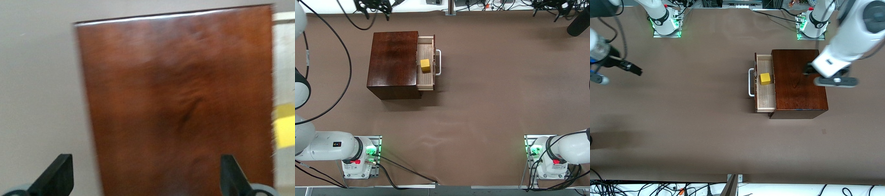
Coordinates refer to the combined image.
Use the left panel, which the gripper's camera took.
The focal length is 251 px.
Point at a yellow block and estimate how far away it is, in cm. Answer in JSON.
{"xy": [291, 126], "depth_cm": 38.2}
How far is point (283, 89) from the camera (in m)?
0.442
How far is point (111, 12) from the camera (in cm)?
52.5
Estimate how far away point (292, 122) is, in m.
0.381
